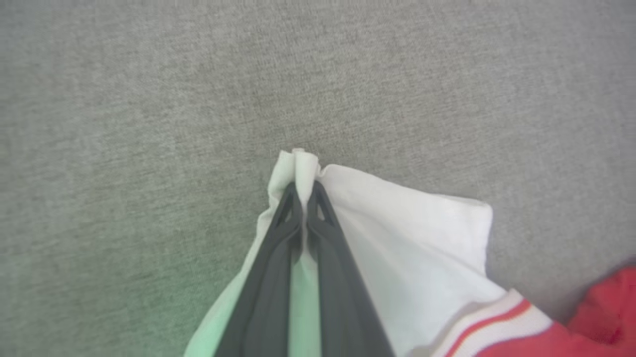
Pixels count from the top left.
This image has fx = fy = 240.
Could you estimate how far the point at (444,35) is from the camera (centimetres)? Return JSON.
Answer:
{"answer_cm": 11.5}
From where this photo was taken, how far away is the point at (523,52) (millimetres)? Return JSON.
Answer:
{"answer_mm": 120}
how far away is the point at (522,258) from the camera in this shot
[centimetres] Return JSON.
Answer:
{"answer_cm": 11.5}
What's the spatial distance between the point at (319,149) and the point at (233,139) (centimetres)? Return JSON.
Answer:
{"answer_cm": 3.5}
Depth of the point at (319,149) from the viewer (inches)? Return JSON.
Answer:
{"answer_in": 4.1}
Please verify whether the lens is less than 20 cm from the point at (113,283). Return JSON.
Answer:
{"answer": true}
